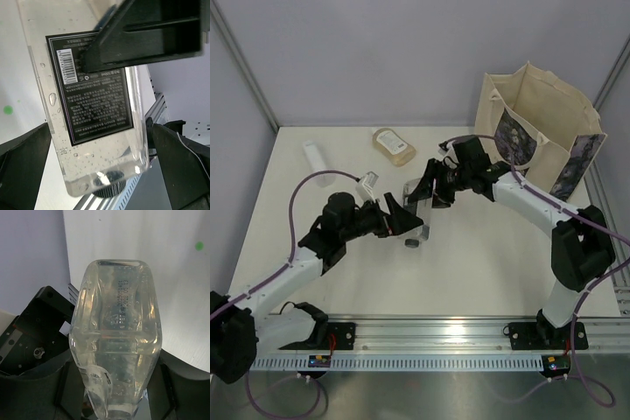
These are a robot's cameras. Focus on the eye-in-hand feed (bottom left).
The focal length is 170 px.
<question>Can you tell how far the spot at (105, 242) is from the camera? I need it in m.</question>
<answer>approximately 0.416m</answer>
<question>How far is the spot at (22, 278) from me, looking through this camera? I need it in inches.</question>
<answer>approximately 25.3in</answer>
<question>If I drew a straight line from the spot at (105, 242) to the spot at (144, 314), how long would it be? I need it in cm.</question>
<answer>approximately 38.1cm</answer>
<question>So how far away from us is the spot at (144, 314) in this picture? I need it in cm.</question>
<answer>approximately 7.8cm</answer>
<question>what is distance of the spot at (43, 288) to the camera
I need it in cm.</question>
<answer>approximately 22.4cm</answer>
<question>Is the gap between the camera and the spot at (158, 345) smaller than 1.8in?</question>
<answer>no</answer>
